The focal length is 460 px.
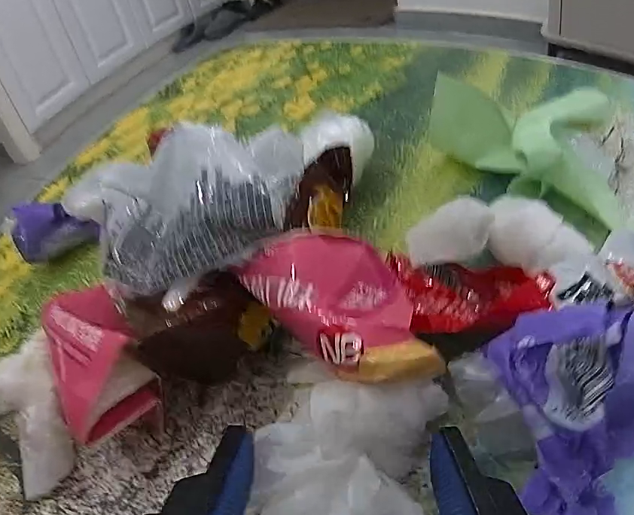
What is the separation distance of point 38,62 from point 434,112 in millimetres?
1964

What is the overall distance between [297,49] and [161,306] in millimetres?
319

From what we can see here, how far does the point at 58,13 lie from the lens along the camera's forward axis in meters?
1.546

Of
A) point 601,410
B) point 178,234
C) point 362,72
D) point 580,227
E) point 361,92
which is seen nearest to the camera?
point 601,410

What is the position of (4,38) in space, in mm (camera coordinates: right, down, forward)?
(-1224, -910, 1375)

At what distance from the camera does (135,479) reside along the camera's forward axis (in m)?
0.141

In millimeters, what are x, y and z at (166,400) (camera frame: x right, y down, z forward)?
(-57, 52, 162)

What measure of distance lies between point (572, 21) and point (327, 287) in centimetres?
138.0

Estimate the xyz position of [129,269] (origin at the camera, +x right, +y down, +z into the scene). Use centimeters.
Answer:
(-6.3, 0.3, 14.9)

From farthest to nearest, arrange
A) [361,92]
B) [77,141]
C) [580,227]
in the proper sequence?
[77,141], [361,92], [580,227]

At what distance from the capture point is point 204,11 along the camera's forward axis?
7.386 ft

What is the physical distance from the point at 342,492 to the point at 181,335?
6.8cm

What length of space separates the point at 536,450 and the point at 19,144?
205.0 cm

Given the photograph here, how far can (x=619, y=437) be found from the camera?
0.084 metres

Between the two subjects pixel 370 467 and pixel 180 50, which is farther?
pixel 180 50

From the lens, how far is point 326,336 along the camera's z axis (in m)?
0.114

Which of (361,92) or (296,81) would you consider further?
(296,81)

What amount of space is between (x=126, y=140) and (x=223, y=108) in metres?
0.083

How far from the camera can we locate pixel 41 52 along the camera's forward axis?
61.05 inches

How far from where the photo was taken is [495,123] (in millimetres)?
187

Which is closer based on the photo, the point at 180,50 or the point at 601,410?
the point at 601,410

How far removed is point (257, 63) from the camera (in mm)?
386

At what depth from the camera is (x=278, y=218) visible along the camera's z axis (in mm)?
140
